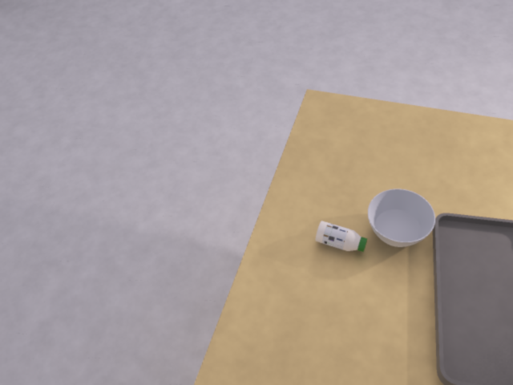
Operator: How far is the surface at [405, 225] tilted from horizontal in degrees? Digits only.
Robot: 0
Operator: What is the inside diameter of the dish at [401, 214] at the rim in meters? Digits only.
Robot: 0.134
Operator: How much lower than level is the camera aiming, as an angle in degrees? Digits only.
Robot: 52
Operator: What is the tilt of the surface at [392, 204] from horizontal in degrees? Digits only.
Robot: 62
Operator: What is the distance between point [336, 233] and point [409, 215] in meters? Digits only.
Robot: 0.184
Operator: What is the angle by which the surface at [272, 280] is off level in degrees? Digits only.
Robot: 0
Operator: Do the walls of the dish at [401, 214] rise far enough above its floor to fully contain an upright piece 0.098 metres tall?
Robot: No
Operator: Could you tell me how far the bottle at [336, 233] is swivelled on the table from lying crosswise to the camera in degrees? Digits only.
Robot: 23
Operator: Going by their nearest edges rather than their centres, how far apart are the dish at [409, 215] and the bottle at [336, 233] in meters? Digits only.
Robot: 0.020
